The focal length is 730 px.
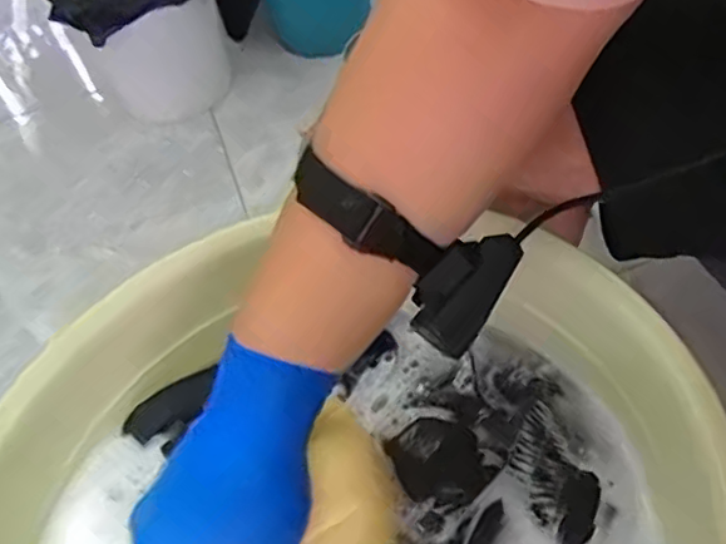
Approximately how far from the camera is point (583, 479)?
17.14 inches

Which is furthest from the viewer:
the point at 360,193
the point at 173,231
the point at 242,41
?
the point at 242,41

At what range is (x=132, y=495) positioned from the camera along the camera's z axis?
0.49 m

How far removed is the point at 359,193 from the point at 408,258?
0.138 ft

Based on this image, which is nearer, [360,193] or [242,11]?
[360,193]

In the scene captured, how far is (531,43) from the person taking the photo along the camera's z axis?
0.35 metres

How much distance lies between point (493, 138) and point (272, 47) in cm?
134.9

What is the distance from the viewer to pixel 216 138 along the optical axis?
146.3cm

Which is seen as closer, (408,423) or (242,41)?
(408,423)

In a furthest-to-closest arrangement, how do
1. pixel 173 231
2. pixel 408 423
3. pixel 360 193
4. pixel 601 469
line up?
pixel 173 231 > pixel 408 423 > pixel 601 469 > pixel 360 193

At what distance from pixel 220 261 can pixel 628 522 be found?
1.028 feet

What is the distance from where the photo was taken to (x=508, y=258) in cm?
39.9

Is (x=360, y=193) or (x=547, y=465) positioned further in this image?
(x=547, y=465)

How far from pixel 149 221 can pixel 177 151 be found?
20.2 centimetres

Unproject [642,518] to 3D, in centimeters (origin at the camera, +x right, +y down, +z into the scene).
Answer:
(16.0, 14.1, 41.2)

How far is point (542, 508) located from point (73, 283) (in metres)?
0.99

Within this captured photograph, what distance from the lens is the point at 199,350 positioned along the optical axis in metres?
0.55

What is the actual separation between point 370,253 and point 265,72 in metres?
1.28

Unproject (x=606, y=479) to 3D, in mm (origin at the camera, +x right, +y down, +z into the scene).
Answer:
(148, 125, 436)

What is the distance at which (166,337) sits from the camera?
1.711 feet

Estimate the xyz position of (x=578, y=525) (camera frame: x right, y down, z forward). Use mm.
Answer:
(125, 145, 418)

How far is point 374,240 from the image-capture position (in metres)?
0.36

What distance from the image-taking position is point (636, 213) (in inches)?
18.97
